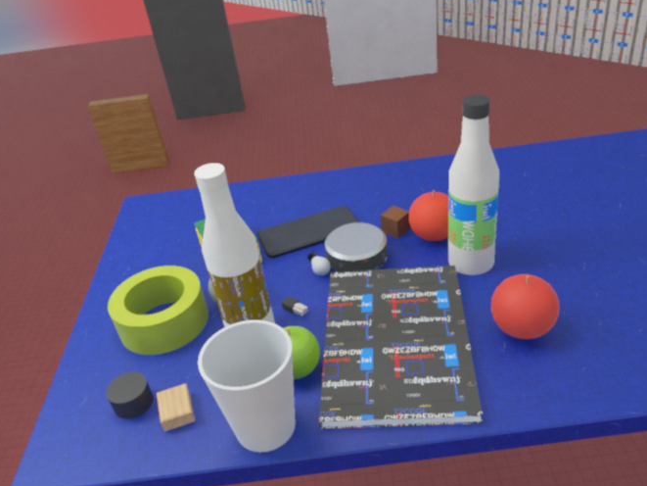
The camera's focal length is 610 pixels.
So how far away from us is the cap at (129, 395) in this picture in cm?
The camera is 66.7 cm from the cap at (129, 395).

So how far away from us is the can at (356, 248) in this picture in cm?
The camera is 81.9 cm from the can at (356, 248).

So how far away from us is the block at (175, 407) in this picture in cm?
The camera is 65.7 cm from the block at (175, 407).

So how far away from us is pixel (39, 240) in this picture in cm?
The camera is 261.9 cm from pixel (39, 240).

So how far away from us is the bulb at (319, 264) in this picture in cm?
The camera is 82.2 cm from the bulb at (319, 264).

So how far away from us is pixel (480, 280) in this picture in cm?
The camera is 78.9 cm from pixel (480, 280).

Seen from the camera, which is farther off, pixel (330, 418) or pixel (286, 306)?
Pixel (286, 306) is more distant.

What is the distance between the camera and pixel (516, 356) in cm?
I'd say 67.9 cm.

